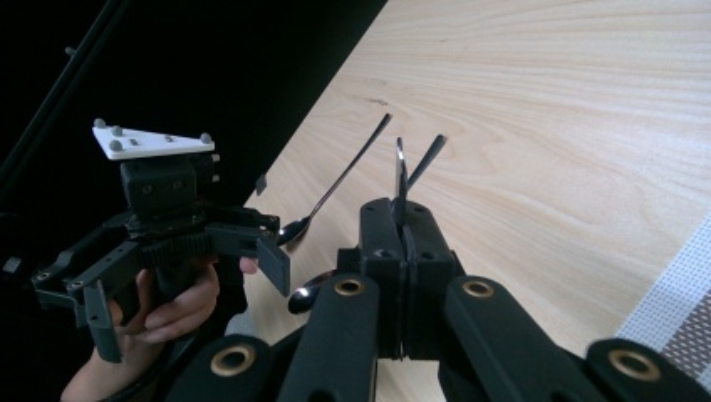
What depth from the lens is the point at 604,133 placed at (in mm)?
188

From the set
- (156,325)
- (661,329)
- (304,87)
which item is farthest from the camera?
(304,87)

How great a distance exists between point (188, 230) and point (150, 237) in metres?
0.02

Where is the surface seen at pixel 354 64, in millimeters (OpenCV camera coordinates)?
(0, -195, 521)

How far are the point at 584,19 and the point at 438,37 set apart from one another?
0.16 meters

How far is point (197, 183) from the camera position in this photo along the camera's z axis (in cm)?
25.9

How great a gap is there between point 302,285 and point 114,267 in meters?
0.15

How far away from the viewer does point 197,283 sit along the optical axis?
0.28 meters

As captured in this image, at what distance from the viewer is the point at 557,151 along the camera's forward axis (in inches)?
8.00

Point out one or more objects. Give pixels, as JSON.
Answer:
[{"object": "thin metal handle", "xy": [399, 180]}]

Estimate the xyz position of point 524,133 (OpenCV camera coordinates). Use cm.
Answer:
(10.6, -4.3, 22.8)

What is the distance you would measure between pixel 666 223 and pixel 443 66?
0.778ft

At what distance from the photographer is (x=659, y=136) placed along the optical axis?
16.7 centimetres

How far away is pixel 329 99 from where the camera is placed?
0.52m

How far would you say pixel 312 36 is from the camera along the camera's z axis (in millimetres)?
1086

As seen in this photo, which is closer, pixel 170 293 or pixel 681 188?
pixel 681 188

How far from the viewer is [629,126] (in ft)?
0.59

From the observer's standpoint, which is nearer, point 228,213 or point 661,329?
point 661,329
